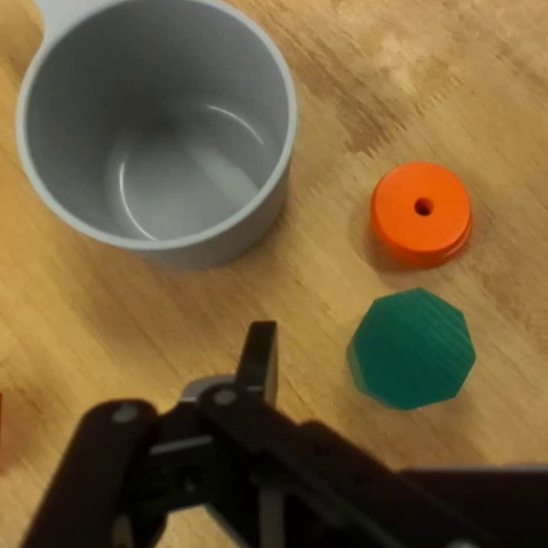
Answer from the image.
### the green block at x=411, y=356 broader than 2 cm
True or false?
true

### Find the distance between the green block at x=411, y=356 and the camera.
The depth is 175 mm.

